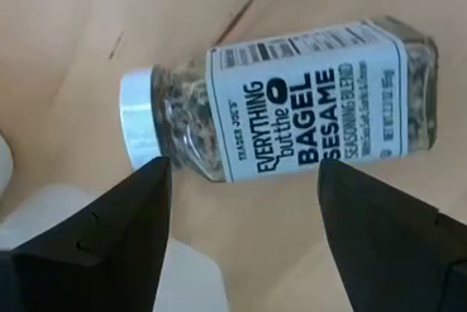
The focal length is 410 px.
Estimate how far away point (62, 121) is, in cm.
19.2
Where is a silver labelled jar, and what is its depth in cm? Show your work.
Location: (284, 102)
Edge pixels: (123, 127), (436, 80)
Size in pixels = sqrt((436 - 123)^2 + (127 - 80)^2) = 317 px
Real size ≈ 10.1 cm
Depth = focal length * real size / size in pixels = 410 * 10.1 / 317 = 13.1 cm
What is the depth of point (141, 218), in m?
0.075
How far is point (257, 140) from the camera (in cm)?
13.1
